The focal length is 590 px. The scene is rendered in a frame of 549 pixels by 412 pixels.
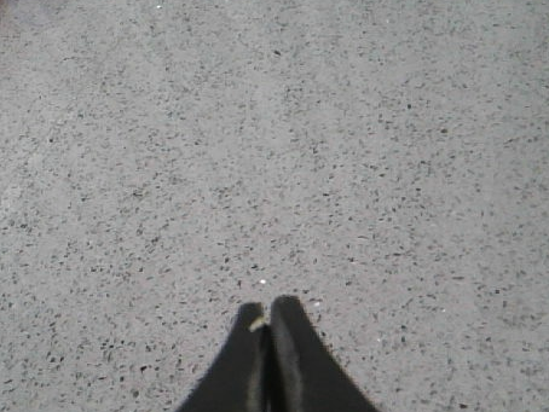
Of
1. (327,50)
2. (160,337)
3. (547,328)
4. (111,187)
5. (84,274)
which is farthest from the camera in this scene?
(327,50)

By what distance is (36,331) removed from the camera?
0.284 meters

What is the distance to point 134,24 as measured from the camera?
17.26 inches

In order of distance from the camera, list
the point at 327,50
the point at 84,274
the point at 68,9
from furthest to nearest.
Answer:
the point at 68,9 → the point at 327,50 → the point at 84,274

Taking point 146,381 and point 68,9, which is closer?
point 146,381

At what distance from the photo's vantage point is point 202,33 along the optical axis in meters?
0.416

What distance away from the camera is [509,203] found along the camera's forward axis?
0.282 metres

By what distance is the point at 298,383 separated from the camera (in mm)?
84

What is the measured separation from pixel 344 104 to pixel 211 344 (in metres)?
0.160

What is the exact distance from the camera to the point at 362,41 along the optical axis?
1.240 feet

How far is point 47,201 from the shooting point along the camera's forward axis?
33.7 centimetres

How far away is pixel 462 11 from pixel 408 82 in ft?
0.245

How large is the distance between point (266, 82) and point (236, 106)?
0.086 ft

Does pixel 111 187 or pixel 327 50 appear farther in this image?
pixel 327 50

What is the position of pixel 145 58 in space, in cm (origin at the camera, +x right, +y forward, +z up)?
(-8.9, 40.8, 10.2)

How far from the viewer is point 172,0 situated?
0.450 m

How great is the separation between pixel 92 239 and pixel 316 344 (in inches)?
9.48

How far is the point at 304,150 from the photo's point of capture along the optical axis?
12.86 inches

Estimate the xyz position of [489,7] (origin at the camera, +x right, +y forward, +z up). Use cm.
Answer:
(13.5, 37.6, 12.5)

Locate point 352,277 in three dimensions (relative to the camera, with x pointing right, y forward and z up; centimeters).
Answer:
(3.5, 27.2, -3.2)

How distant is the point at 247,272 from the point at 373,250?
60 mm

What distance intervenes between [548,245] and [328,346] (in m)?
0.106

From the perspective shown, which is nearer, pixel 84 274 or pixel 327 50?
pixel 84 274
